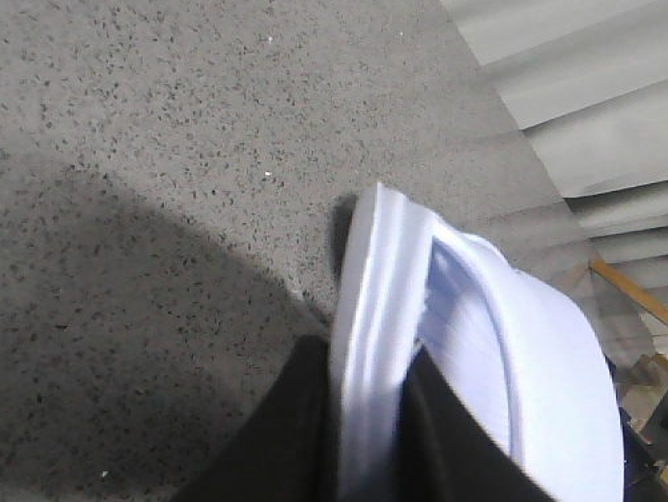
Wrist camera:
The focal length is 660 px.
How far does the surface at [167, 76] lie from the point of view of this shot, in m? 0.287
which is nearer, the surface at [658, 281] or the surface at [496, 104] surface at [496, 104]
Give the depth of the surface at [210, 302] relative to the camera. Give it in m. 0.288
Now determine: the surface at [627, 96] or the surface at [114, 158], which is farther from the camera? surface at [627, 96]
How far off is the surface at [210, 302] from the surface at [114, 158], in m? 0.073
camera to the surface at [656, 204] distance pls
Give it in m. 0.940
What's the spatial distance between the surface at [496, 104] and the surface at [656, 204], in m? 0.384
